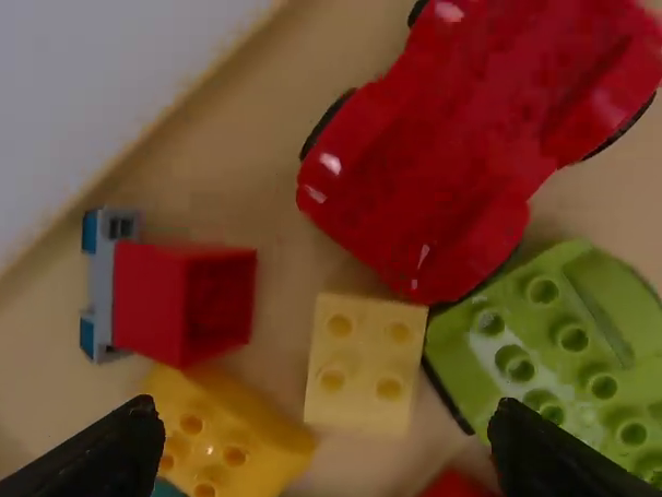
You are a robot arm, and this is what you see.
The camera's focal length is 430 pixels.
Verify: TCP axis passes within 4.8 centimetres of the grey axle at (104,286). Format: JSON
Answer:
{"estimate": false}
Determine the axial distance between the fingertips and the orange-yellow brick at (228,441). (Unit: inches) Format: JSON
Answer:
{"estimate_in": 1.0}
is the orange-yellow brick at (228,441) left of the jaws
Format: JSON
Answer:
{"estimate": true}
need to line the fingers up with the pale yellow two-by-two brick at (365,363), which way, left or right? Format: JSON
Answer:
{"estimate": "right"}
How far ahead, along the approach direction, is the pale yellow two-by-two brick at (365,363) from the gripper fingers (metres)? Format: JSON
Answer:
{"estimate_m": 0.032}
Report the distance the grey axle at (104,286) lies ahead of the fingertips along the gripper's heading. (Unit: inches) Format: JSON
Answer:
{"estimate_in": 1.9}
